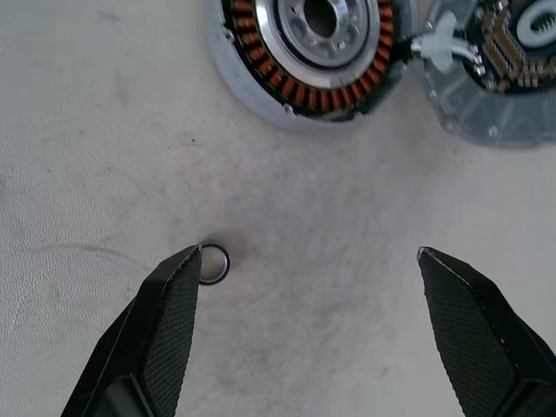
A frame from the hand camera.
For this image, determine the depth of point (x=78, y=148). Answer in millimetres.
Close to 119 millimetres.
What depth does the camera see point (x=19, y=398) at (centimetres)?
About 11.3 centimetres from the camera.
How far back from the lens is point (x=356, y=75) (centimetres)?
15.2 centimetres or so.
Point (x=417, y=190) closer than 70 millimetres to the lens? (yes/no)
No.
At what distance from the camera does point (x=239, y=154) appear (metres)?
Maybe 0.142 metres.
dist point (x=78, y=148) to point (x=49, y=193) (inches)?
About 0.7 inches, straight-line.
